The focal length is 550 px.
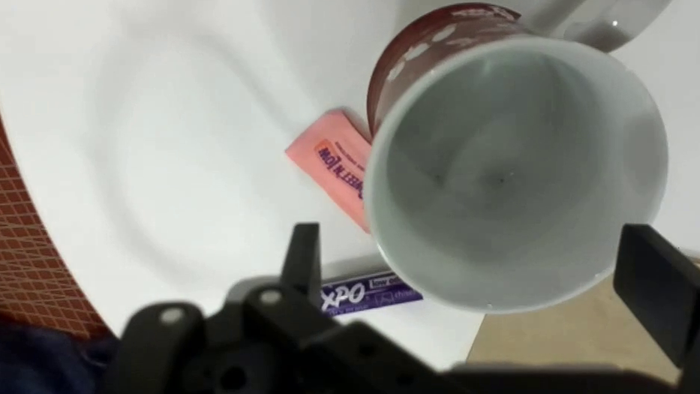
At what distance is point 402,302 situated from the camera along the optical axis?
0.928 feet

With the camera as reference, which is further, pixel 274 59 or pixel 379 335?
pixel 274 59

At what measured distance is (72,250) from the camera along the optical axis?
283mm

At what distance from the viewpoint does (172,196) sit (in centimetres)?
27.1

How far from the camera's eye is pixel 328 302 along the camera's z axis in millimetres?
282

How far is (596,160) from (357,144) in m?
0.102

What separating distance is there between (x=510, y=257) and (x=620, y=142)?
59 mm

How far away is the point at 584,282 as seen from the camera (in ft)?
0.615

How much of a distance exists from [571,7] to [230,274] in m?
0.206

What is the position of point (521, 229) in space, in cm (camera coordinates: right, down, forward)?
(7.1, 1.3, 22.6)

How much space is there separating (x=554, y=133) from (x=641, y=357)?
0.499 ft

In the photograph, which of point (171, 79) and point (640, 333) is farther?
point (640, 333)

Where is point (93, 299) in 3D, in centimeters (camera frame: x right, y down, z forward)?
(-13.6, 5.4, 29.7)

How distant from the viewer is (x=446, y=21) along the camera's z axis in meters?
0.217

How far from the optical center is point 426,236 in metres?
0.205

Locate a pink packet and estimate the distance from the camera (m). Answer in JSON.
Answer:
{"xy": [332, 164], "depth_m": 0.258}

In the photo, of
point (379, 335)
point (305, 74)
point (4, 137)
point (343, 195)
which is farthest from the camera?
point (4, 137)

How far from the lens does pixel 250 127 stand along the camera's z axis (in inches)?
10.04
